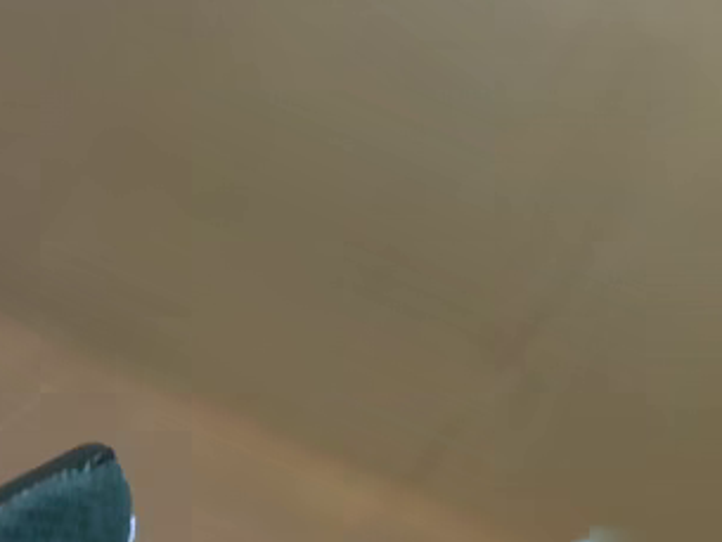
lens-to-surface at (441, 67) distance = 58.4 cm
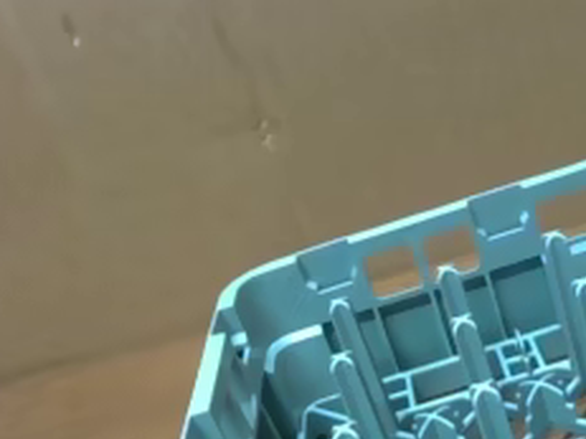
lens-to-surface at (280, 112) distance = 59.8 cm
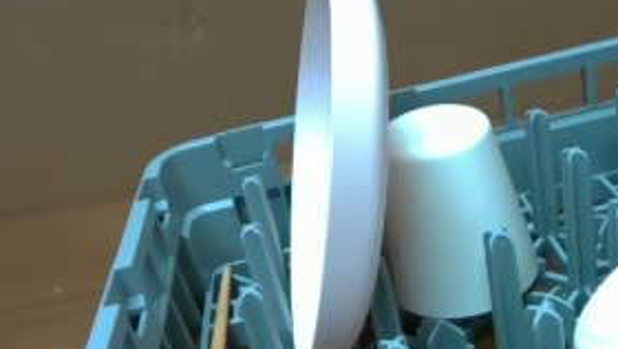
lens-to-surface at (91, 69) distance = 61.0 cm
